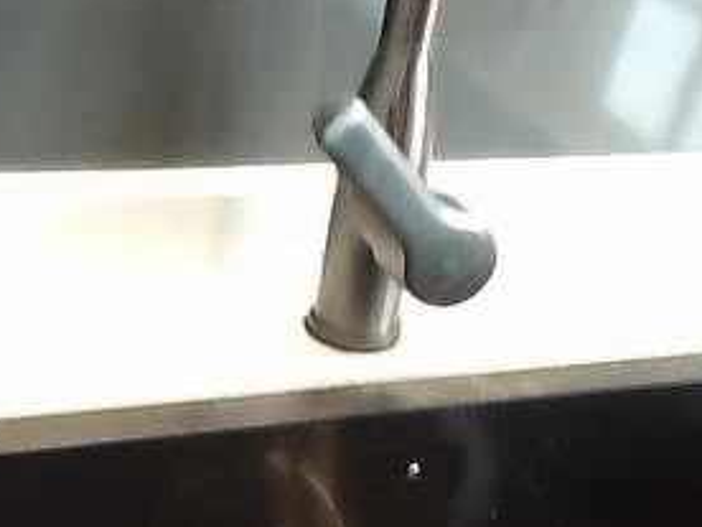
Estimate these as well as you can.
**Question:** From this vantage point, how far off is the spot at pixel (614, 202)? Round it.
**Answer:** about 26 inches

**Question:** Can you estimate how far the spot at pixel (487, 467) is from the spot at pixel (194, 184)? Round it.
**Answer:** about 8 inches

**Question:** What's the camera's distance to the spot at pixel (487, 467)? Round it.
**Answer:** about 20 inches

**Question:** what depth is the spot at pixel (431, 406) at
Round it.
**Answer:** about 19 inches

**Question:** Can you tell how far the spot at pixel (227, 276) is from the camera? Round it.
**Answer:** about 23 inches

